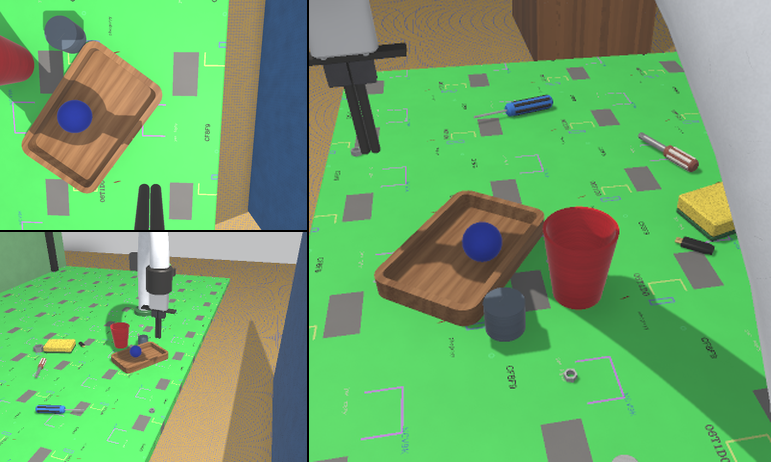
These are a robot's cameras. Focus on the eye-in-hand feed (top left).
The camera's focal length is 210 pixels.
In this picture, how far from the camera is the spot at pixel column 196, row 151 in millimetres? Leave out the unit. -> 277
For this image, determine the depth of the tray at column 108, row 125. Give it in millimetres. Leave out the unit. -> 273
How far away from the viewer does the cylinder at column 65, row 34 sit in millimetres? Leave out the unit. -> 231
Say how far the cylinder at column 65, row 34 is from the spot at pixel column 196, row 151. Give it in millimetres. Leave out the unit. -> 211
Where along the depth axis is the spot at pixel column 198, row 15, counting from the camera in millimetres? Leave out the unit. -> 254
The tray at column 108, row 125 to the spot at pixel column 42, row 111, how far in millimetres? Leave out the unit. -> 79
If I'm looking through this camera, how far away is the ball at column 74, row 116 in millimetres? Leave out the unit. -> 233
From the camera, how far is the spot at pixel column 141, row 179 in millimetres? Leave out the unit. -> 285
